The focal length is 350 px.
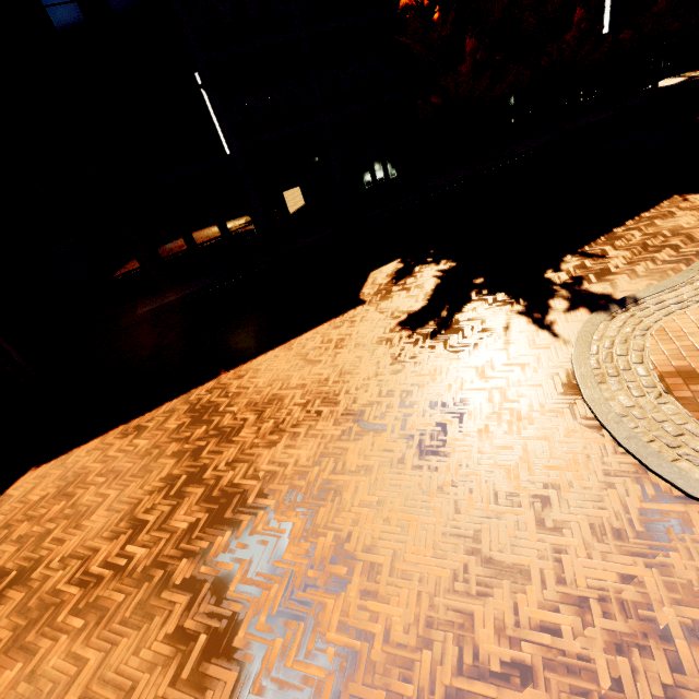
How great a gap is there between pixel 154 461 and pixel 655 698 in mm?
6737

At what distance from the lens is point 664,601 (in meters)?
2.91

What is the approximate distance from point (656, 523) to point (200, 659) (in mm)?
4675

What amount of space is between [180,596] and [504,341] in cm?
603

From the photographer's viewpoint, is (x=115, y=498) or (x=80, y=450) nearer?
(x=115, y=498)

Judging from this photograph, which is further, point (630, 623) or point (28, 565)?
point (28, 565)

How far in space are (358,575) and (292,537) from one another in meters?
0.98

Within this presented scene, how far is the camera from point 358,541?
13.2 ft

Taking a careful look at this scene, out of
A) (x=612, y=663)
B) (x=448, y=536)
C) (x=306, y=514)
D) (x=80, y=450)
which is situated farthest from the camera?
(x=80, y=450)

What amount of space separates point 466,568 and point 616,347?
4102 mm

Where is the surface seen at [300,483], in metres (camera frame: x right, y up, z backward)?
(-0.68, -1.88, -4.91)

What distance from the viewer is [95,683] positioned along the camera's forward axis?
3.56m

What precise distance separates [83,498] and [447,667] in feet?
19.8

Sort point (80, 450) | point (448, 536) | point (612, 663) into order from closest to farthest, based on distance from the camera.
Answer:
point (612, 663) → point (448, 536) → point (80, 450)

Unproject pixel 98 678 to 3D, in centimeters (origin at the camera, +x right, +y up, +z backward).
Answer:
(-257, -337, -358)

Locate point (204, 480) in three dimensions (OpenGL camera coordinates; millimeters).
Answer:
(-2263, -2041, -5465)

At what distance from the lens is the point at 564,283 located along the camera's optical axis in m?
7.30

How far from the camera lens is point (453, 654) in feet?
9.83

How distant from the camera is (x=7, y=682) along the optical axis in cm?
379

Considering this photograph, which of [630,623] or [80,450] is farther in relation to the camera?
[80,450]

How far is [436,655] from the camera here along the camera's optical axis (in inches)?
119

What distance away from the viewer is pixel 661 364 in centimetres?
490

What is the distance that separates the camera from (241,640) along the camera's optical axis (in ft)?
11.5
